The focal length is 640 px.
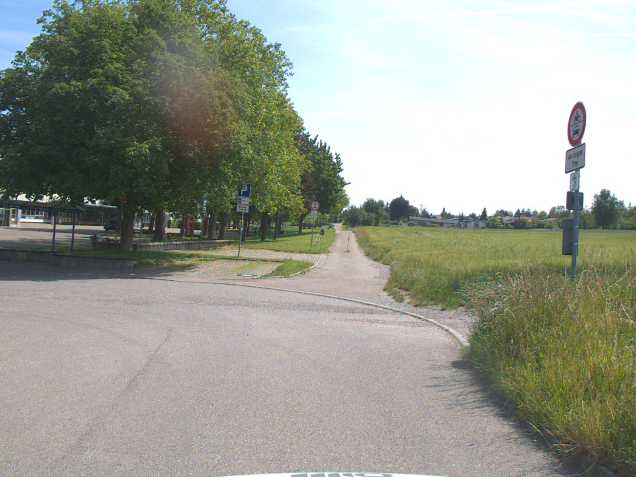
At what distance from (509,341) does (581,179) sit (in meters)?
3.10

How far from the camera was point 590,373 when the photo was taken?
5091 mm

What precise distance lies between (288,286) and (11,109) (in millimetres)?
14534

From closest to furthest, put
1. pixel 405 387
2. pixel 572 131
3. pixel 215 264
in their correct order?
pixel 405 387 < pixel 572 131 < pixel 215 264

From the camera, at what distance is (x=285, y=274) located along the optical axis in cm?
2473

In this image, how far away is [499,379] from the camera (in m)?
6.51

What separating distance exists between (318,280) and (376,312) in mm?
9567

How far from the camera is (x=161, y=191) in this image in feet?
85.4

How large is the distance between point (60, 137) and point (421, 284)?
14.6 m

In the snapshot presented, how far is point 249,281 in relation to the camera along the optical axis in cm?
2249

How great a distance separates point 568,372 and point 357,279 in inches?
731

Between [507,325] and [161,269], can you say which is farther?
[161,269]

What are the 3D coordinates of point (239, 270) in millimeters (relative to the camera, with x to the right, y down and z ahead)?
(-3130, 1246, 25727)

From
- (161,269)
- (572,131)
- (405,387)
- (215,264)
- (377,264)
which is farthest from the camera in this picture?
(377,264)

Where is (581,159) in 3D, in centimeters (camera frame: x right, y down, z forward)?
(366, -104, 900)

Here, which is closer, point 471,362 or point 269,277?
point 471,362

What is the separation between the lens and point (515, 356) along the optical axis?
21.2 feet

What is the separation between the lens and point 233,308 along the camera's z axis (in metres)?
13.9

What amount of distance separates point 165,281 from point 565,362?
1802 centimetres

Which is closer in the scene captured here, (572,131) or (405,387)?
(405,387)

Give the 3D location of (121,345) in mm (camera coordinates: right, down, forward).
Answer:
(-2779, 1435, 9065)

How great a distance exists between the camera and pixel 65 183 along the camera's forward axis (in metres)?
24.3

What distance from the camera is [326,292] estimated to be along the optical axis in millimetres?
18076
